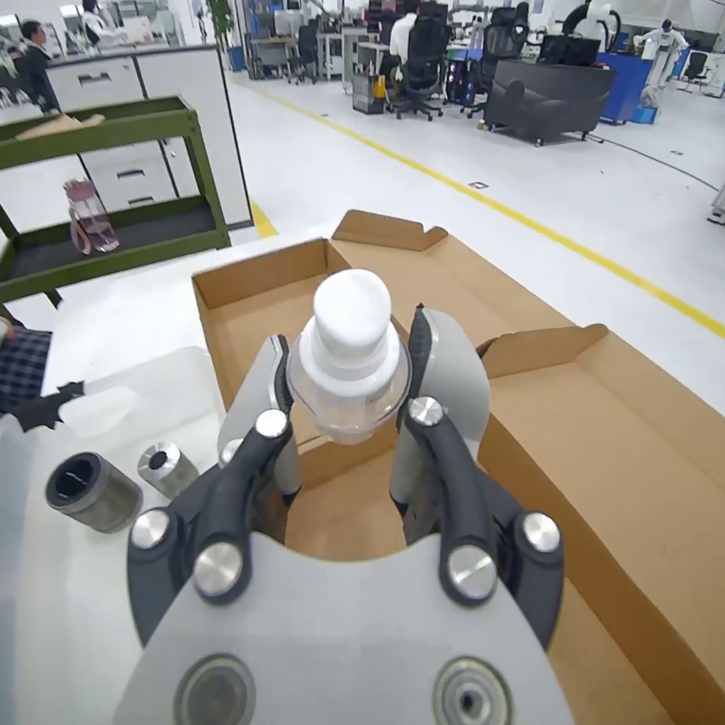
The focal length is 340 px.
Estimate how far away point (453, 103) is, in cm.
456.4
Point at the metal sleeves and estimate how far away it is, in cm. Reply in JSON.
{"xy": [92, 491], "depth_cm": 27.7}
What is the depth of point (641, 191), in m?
2.48
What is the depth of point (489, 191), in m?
2.39
